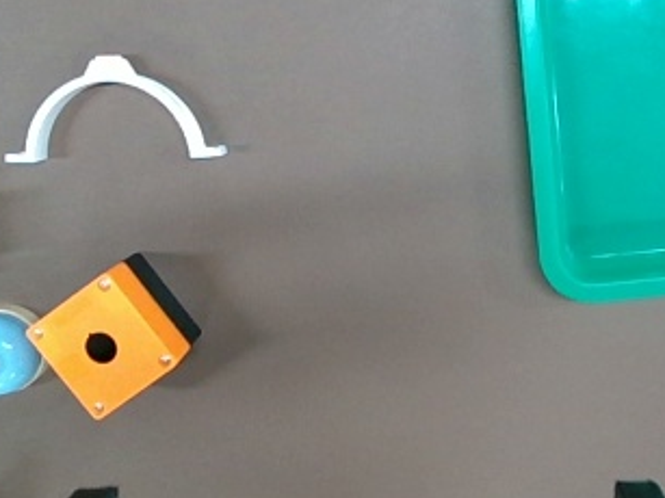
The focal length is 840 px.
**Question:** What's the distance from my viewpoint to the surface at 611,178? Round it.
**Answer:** Around 23in

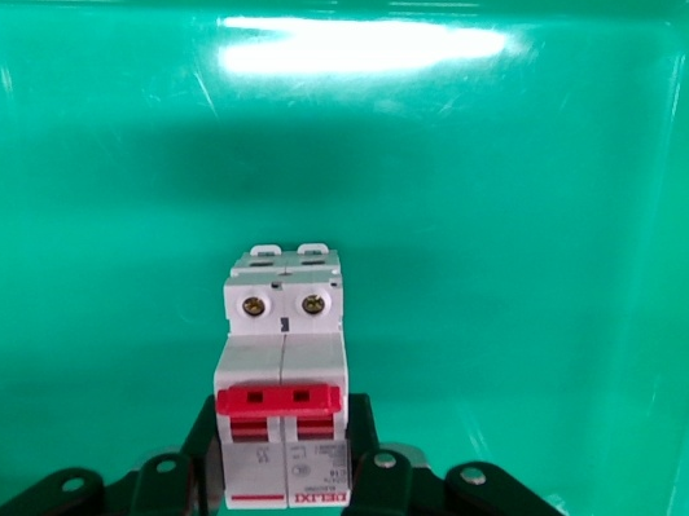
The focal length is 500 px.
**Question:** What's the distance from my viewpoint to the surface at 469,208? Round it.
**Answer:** Around 7in

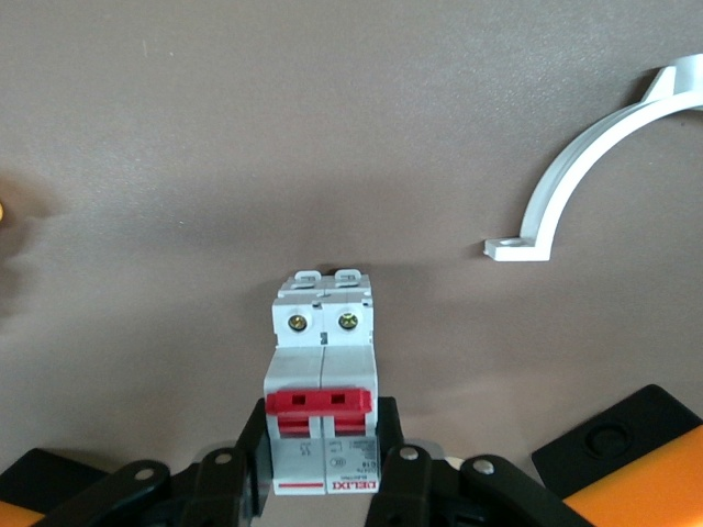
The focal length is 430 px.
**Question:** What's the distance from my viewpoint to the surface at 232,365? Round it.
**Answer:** Around 8in

